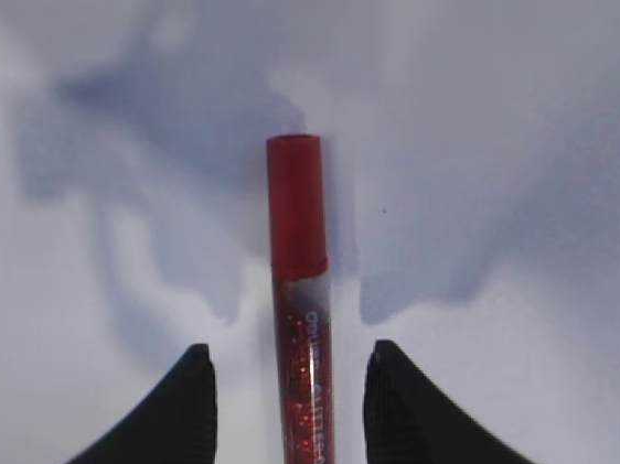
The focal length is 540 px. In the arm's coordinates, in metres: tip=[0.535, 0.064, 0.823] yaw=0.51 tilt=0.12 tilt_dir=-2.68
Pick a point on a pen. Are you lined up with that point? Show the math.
Pen: pixel (300, 332)
Where the gripper would land: (292, 325)
Offset right in the picture ≈ 0.003 m
Offset up in the picture ≈ -0.001 m
Picture right, in the arm's axes = (cos(yaw), sin(yaw)) = (cos(0.51), sin(0.51)) = (0.873, 0.488)
Picture up, in the arm's axes = (-sin(yaw), cos(yaw)) = (-0.488, 0.873)
Move = offset right × picture right + offset up × picture up = 0.003 × (0.873, 0.488) + (-0.001) × (-0.488, 0.873) = (0.003, 0.001) m
Goal = tip + move = (0.535, 0.064) + (0.003, 0.001) = (0.538, 0.065) m
Distance to move = √(0.003² + 0.001²) = 0.003 m
Lined up (within 0.02 m)? 0.003 < 0.02, so yes
